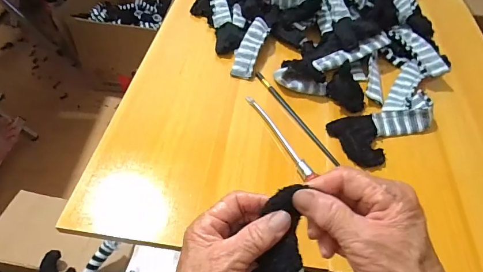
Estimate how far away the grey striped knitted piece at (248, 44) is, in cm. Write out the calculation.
Opposite edges: (261, 17), (237, 77)
True size: about 10.5 cm
Size in pixels = sqrt((261 - 237)^2 + (77 - 17)^2) = 65 px
Focal length: about 340 px
Depth = focal length * true size / size in pixels = 340 * 10.5 / 65 = 54.9 cm
